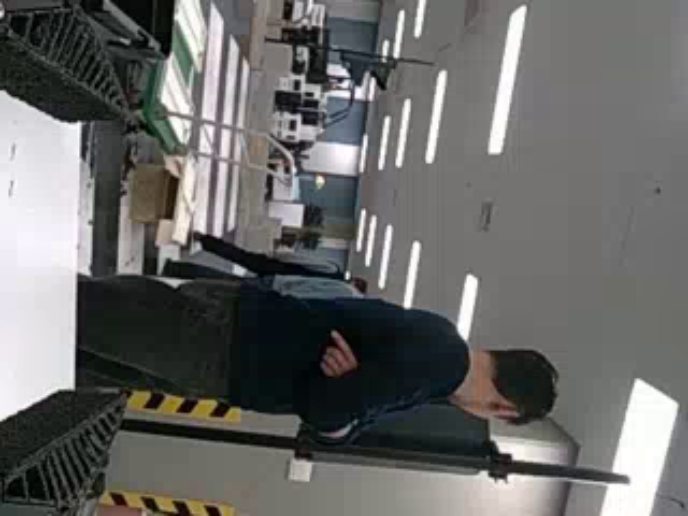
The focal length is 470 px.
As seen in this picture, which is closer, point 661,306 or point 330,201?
point 661,306

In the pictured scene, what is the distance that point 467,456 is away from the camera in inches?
74.18

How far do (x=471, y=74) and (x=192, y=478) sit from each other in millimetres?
5096

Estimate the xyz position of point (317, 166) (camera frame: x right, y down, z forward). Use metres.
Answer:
(-0.605, -1.986, 10.104)

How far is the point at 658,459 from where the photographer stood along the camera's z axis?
217.0 centimetres

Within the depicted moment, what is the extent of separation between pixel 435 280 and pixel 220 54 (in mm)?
3579

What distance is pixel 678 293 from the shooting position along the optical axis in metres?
2.19

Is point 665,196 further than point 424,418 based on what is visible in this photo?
Yes

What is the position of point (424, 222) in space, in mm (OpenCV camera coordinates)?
(1129, -509, 6793)

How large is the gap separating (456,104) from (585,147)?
3.14 meters

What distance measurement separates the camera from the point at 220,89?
4.58 meters

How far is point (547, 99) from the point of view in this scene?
3640 mm

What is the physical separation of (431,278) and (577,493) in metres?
3.64

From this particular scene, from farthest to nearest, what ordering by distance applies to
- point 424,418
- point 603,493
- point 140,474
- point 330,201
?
point 330,201
point 603,493
point 140,474
point 424,418

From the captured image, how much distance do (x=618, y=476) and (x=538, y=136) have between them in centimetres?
256.4

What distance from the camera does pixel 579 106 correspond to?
3191mm

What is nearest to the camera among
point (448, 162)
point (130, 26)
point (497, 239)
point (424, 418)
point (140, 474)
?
point (130, 26)

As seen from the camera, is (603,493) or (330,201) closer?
(603,493)

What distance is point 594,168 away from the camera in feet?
9.64

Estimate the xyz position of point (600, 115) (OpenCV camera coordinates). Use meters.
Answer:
(1.543, -0.868, 2.950)

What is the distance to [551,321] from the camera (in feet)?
10.49

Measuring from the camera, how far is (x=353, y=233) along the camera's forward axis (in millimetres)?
10150

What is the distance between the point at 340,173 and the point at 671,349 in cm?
841.1
